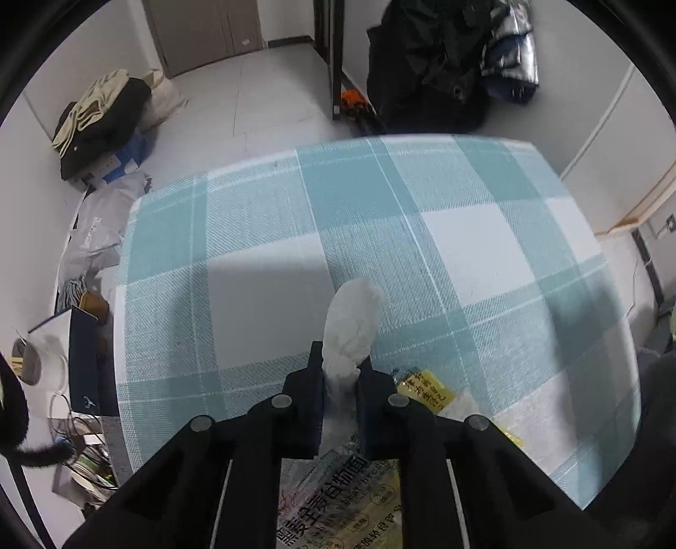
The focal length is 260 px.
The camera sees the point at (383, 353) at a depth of 5.3 inches.
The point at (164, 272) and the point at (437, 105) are 15.3 inches apart.
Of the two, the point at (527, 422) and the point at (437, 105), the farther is the point at (437, 105).
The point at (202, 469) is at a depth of 1.9 inches.
